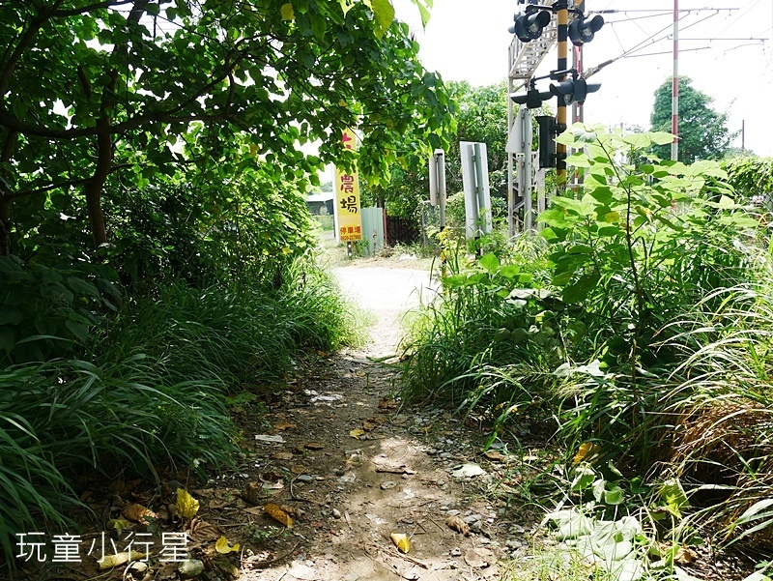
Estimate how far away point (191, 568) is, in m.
2.507
